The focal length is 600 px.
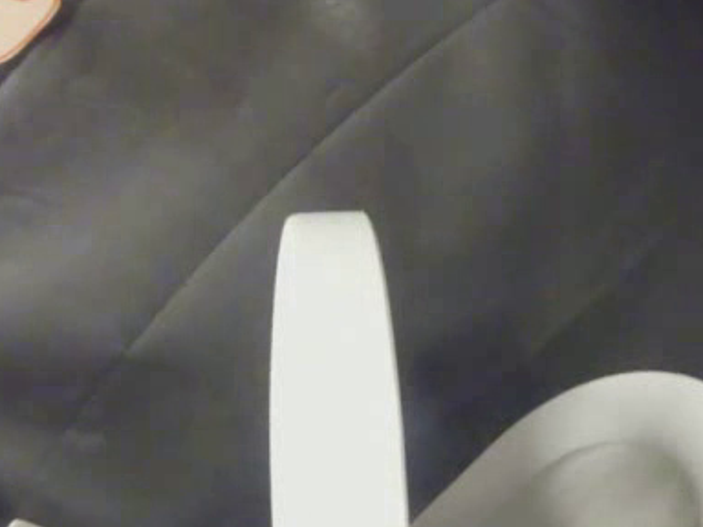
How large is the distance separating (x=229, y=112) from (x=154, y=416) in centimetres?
43.5

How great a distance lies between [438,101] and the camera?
67.1 centimetres

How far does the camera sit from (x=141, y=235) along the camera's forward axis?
682 millimetres

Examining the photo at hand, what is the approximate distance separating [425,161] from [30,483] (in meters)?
0.71

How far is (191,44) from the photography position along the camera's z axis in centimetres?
65.0

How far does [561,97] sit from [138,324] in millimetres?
586

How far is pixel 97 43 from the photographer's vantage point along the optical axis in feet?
2.08

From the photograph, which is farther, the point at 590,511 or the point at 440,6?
the point at 440,6

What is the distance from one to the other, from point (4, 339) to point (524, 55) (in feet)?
2.42

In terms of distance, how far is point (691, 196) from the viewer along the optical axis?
2.308ft

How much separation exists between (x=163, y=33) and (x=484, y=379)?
0.63 meters

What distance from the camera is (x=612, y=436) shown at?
1.237 feet

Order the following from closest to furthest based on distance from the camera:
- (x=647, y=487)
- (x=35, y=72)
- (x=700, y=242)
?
(x=647, y=487) → (x=35, y=72) → (x=700, y=242)

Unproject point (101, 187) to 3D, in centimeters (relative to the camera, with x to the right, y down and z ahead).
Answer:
(-29.0, -12.0, 67.0)

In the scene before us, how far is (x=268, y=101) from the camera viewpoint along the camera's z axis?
2.197 feet

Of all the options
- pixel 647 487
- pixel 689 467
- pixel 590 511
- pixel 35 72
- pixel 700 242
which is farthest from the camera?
pixel 700 242

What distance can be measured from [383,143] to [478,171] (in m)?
0.11

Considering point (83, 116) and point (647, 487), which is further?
point (83, 116)

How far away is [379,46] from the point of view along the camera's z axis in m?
0.66

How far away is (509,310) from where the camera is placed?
0.71 m

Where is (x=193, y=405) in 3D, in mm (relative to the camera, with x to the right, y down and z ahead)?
(-202, 195, 718)

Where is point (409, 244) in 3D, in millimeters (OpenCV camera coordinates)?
(65, -27, 696)
